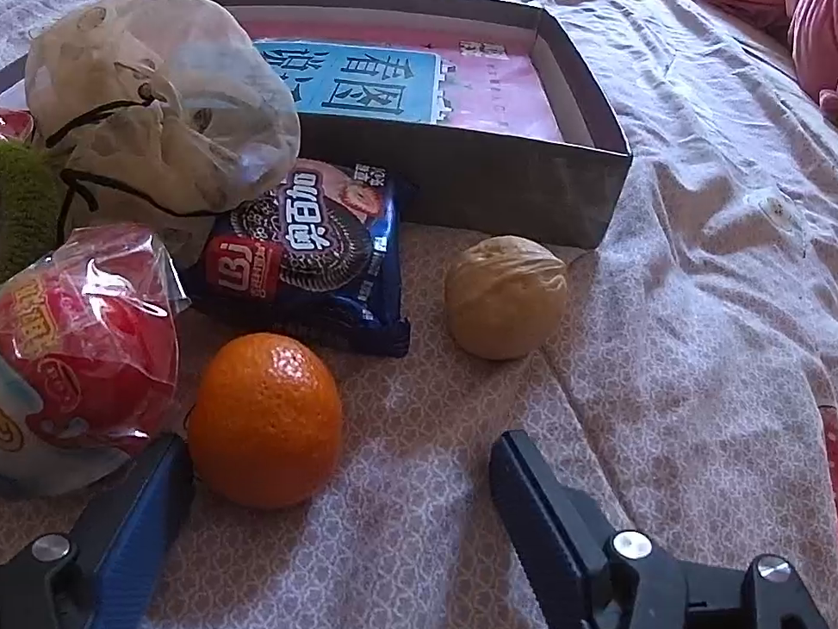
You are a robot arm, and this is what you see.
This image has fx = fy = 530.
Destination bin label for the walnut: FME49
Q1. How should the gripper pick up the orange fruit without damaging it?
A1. Grip gently around its sides

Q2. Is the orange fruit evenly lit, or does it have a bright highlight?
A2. It has a bright, shiny highlight on its upper right side.

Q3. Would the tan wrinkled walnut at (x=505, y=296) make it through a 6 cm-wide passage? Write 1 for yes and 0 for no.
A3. 1

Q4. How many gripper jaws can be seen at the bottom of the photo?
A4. Two gripper jaws can be seen.

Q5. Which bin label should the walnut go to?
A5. The walnut should go to the bin labelled FME49.

